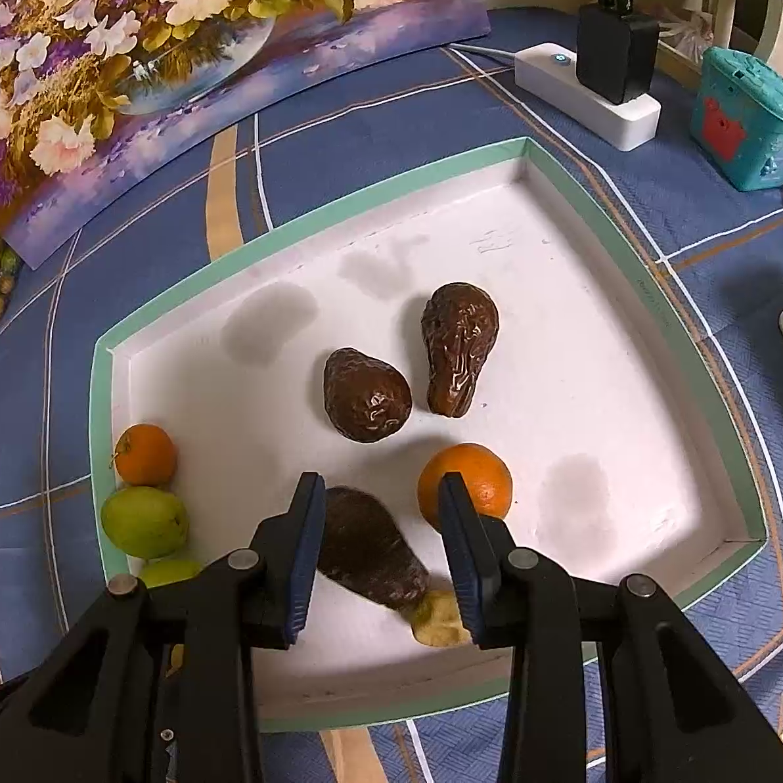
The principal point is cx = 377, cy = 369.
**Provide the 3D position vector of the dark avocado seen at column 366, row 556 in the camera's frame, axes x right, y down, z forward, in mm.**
(-4, 63, 134)

